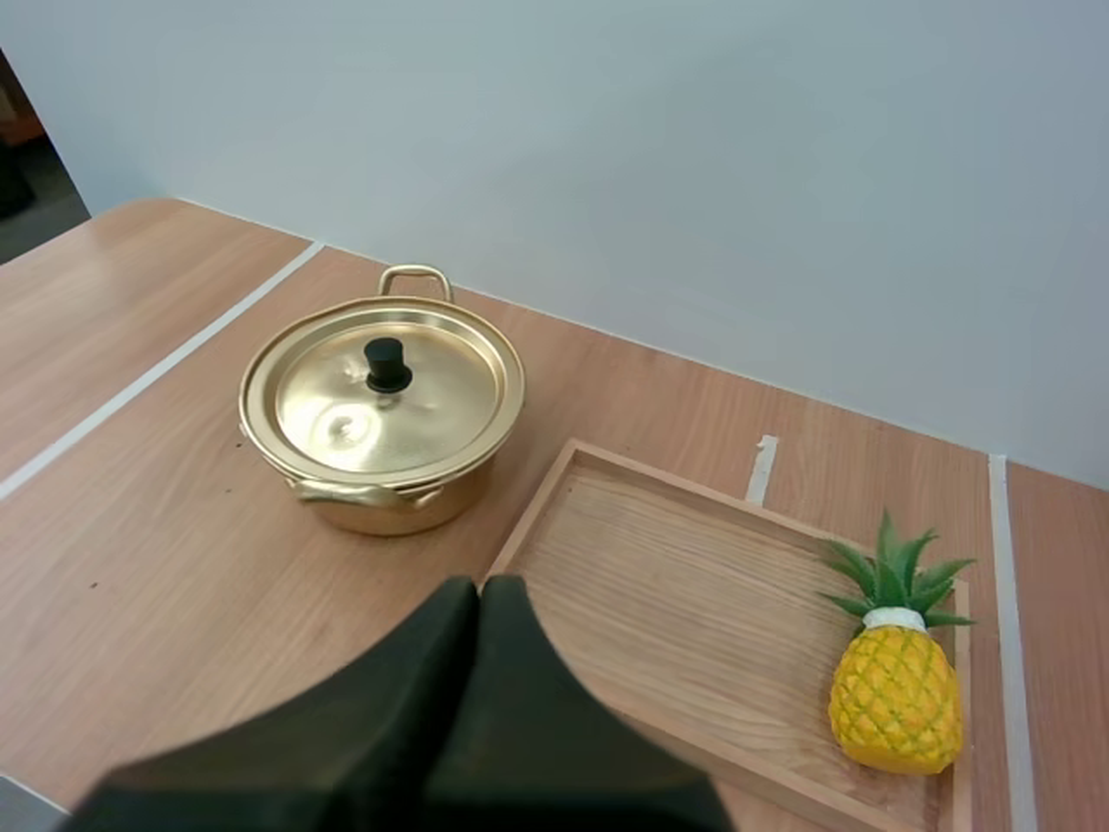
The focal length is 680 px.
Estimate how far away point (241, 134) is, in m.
0.60
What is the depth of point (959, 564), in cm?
36.1
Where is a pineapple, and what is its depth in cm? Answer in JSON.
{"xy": [894, 715], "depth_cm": 30.3}
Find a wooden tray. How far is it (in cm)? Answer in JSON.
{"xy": [671, 590], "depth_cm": 40.2}
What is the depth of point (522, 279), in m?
0.58
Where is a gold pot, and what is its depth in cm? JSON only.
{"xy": [383, 403], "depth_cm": 40.0}
